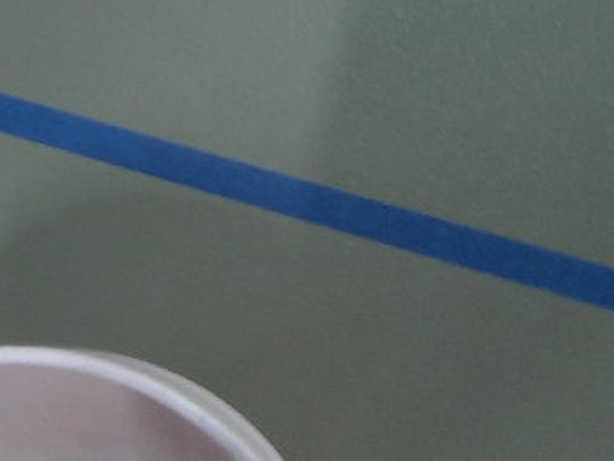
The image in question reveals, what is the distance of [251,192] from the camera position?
0.208 meters

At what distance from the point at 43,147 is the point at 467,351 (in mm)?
130

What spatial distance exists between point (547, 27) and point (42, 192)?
0.476ft

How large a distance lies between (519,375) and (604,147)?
64 mm

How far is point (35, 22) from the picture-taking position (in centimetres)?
21.2

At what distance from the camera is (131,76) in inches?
8.28

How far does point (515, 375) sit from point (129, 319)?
0.105 m

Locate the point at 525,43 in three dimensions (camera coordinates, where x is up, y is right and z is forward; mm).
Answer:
(49, 58, 203)

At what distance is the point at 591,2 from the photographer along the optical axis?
202 mm

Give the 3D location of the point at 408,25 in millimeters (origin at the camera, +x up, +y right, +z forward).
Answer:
(55, 27, 205)

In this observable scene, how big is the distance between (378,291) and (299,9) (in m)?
0.080

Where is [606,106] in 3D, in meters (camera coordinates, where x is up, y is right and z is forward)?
(0.032, 0.078, 0.202)

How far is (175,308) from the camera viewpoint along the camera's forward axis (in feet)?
0.690

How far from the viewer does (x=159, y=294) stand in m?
0.211

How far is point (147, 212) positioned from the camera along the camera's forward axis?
8.28 inches

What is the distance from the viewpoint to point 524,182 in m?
0.204

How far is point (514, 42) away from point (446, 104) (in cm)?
2.4

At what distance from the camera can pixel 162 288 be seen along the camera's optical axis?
0.210m
